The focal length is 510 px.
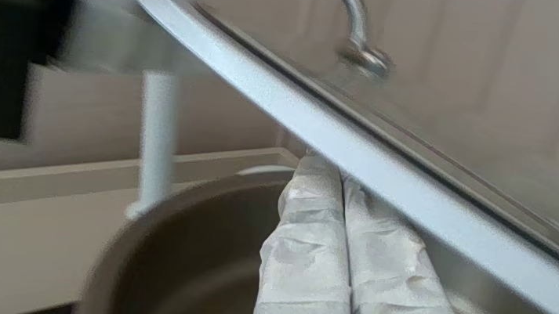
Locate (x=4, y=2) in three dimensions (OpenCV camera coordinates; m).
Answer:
(-0.086, -0.048, 0.163)

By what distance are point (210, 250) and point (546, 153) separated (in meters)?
0.291

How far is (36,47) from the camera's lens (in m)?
0.176

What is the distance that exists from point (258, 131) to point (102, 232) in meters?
0.292

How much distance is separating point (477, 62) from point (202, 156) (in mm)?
326

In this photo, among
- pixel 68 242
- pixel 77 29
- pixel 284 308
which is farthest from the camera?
pixel 68 242

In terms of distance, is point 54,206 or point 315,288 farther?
point 54,206

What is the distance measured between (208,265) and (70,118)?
0.970 feet

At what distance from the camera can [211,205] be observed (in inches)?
13.25

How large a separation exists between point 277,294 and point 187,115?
56.4 centimetres

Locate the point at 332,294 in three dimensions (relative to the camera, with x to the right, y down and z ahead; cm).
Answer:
(0.9, 2.4, 8.5)

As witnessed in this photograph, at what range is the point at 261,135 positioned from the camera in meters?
0.705

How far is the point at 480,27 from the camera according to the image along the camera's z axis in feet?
1.550

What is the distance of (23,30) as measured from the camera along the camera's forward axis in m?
0.169

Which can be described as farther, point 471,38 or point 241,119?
point 241,119

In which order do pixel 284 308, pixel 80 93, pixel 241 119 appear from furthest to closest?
pixel 241 119
pixel 80 93
pixel 284 308

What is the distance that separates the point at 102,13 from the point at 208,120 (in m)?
0.462

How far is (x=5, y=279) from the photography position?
0.387 m

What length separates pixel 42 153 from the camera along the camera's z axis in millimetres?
551

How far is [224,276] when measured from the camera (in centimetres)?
36.0

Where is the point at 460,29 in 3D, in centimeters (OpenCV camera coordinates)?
(17.8, -12.5, 49.2)

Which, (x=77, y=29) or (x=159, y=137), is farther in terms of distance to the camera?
(x=159, y=137)

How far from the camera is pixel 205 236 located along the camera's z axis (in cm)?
33.9
